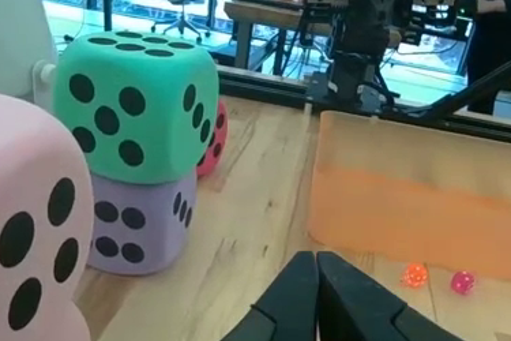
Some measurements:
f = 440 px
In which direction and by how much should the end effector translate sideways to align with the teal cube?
Left: 3.6 in.

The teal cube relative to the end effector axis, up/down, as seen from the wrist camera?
Up: 0.9 in.

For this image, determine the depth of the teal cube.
Roughly 9.7 in.

